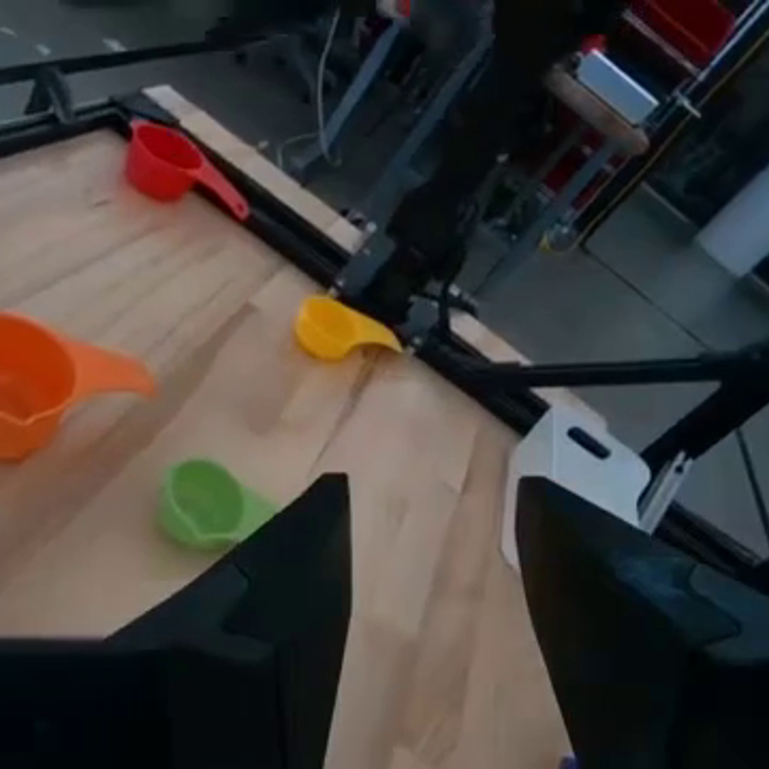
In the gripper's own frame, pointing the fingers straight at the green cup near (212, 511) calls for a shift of 12.5 centimeters to the left and 18.0 centimeters down.
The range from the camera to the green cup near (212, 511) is 46.8 centimeters.
